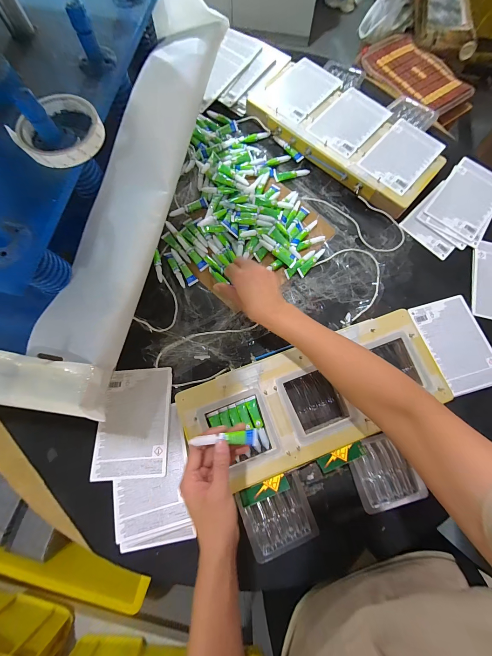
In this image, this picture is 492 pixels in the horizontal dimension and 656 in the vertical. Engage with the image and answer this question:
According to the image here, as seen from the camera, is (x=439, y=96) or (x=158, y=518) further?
(x=439, y=96)

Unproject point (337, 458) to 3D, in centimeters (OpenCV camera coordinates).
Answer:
(13.9, 19.9, 40.1)

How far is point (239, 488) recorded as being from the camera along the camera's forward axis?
0.39m

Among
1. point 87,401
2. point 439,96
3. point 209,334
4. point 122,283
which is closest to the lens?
point 87,401

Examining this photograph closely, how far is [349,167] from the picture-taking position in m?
0.55

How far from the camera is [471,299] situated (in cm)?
51.6

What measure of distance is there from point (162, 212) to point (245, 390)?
298 millimetres

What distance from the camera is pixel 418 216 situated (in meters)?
0.56

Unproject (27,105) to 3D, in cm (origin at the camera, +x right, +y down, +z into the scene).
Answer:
(-22.1, -22.5, 26.7)

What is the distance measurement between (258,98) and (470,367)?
2.312 ft

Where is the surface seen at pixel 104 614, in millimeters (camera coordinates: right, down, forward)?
(-295, 594, 548)

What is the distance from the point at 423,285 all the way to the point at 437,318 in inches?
2.86

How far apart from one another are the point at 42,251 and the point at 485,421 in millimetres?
689

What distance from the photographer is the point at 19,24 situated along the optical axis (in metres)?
0.34

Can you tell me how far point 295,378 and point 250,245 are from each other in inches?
10.31

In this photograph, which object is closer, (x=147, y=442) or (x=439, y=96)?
(x=147, y=442)

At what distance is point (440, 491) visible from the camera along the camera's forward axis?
0.818 feet

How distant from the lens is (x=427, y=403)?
290mm

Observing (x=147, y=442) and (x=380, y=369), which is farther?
(x=147, y=442)

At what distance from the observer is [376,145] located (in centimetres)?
55.5

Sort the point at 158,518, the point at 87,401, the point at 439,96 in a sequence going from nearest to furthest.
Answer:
1. the point at 87,401
2. the point at 158,518
3. the point at 439,96

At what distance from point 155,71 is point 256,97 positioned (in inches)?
11.80

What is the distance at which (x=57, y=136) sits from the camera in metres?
0.30
